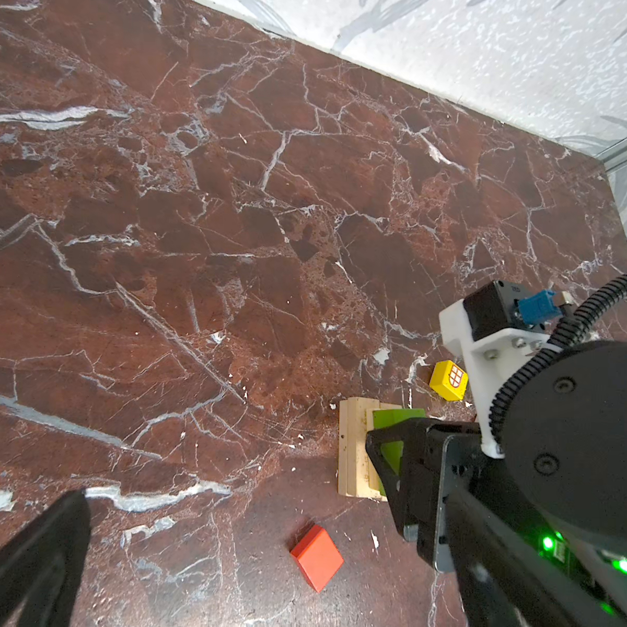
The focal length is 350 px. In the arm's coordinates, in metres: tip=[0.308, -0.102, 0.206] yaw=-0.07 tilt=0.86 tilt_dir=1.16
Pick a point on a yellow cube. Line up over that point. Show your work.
Yellow cube: pixel (449, 380)
Going straight down, the gripper lands at: (173, 468)
Error right in the image: about 0.271 m
Error up in the image: about 0.072 m
Image right, in the arm's axes = (cos(yaw), sin(yaw)) = (cos(-0.07), sin(-0.07)) = (0.998, -0.070)
Image up, in the arm's axes = (-sin(yaw), cos(yaw)) = (0.070, 0.998)
Move = error right * image right + error up * image up = 0.271 * (0.998, -0.070) + 0.072 * (0.070, 0.998) = (0.275, 0.053) m
Goal = tip + move = (0.308, -0.102) + (0.275, 0.053) = (0.583, -0.049) m
Length of the move = sqrt(0.275^2 + 0.053^2) = 0.280 m
Lined up already (within 0.02 m)? 0.280 >= 0.02, so no
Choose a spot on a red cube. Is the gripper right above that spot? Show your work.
Red cube: pixel (316, 554)
Going straight down, the gripper lands at: (173, 468)
Error right in the image: about 0.114 m
Error up in the image: about -0.061 m
Image right, in the arm's axes = (cos(yaw), sin(yaw)) = (cos(-0.07), sin(-0.07)) = (0.998, -0.070)
Image up, in the arm's axes = (-sin(yaw), cos(yaw)) = (0.070, 0.998)
Move = error right * image right + error up * image up = 0.114 * (0.998, -0.070) + (-0.061) * (0.070, 0.998) = (0.110, -0.069) m
Goal = tip + move = (0.308, -0.102) + (0.110, -0.069) = (0.418, -0.171) m
Length of the move = sqrt(0.110^2 + (-0.069)^2) = 0.130 m
Lined up (within 0.02 m)? 0.130 >= 0.02, so no
